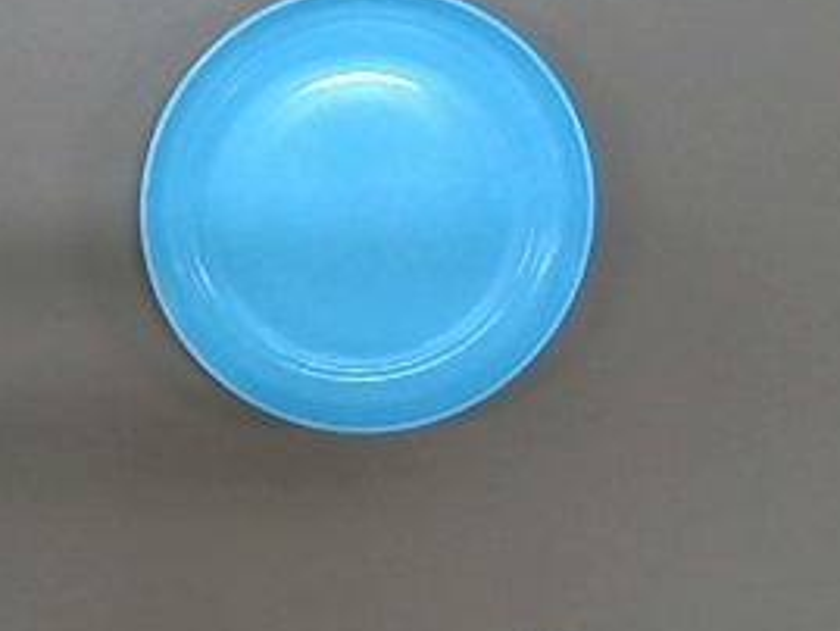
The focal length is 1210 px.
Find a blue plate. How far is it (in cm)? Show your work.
Position in the image: (366, 188)
Edges: (142, 209), (594, 209)
Apparent span = 594 − 142 = 452 px
Physical span ≈ 19.8 cm
Depth = focal length × physical span ÷ apparent span = 1210 × 19.8 ÷ 452 = 53.0 cm
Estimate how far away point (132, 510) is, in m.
0.563
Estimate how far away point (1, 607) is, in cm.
56.8
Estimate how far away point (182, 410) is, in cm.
55.7
